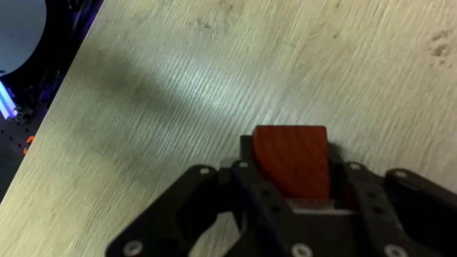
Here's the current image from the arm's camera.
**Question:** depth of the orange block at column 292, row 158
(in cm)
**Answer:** 14.2

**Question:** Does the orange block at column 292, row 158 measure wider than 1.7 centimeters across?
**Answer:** Yes.

